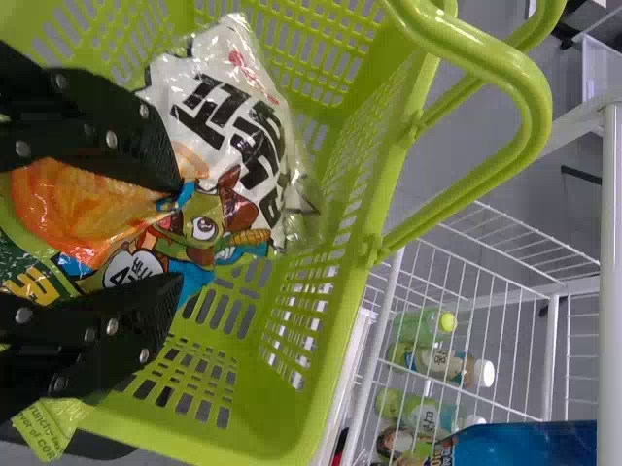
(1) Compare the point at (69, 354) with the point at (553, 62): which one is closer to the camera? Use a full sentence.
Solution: Of the point at (69, 354) and the point at (553, 62), the lower depth value goes to the point at (69, 354).
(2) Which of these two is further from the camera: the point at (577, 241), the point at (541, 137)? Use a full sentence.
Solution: Measured from the camera, the farther of the point at (577, 241) and the point at (541, 137) is the point at (577, 241).
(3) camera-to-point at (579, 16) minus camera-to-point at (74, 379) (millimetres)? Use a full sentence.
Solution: From the camera, the point at (579, 16) is more distant than the point at (74, 379) by 1728mm.
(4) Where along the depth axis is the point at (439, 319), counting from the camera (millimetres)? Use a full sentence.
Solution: Looking through the camera, the point at (439, 319) is about 636mm away.
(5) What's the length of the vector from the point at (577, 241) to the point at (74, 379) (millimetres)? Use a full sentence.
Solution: In the real scene, the point at (577, 241) and the point at (74, 379) are separated by 1856mm, point to point.
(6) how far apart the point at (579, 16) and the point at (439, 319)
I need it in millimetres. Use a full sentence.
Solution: The point at (439, 319) lies at a distance from the point at (579, 16) of about 2011mm.
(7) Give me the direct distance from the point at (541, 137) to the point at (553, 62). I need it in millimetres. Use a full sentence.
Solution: The real-world distance between the point at (541, 137) and the point at (553, 62) is approximately 2104mm.
